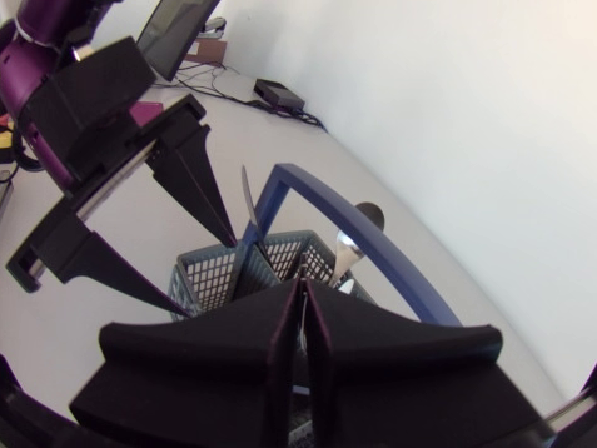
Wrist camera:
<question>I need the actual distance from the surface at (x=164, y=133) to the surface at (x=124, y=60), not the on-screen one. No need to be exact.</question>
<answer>68 millimeters</answer>
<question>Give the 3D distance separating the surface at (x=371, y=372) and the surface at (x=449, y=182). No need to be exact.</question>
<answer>700 millimeters</answer>
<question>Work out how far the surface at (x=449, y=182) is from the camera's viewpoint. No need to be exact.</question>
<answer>627 millimeters</answer>
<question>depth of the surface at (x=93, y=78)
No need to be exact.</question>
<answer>76 millimeters</answer>
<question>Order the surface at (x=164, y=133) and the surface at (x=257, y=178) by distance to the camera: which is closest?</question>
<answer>the surface at (x=164, y=133)</answer>
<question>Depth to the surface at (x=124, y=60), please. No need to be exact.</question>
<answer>86 millimeters</answer>
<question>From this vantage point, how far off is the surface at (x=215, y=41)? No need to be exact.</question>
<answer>1820 millimeters</answer>
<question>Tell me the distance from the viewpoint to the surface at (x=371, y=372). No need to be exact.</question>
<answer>40 millimeters</answer>
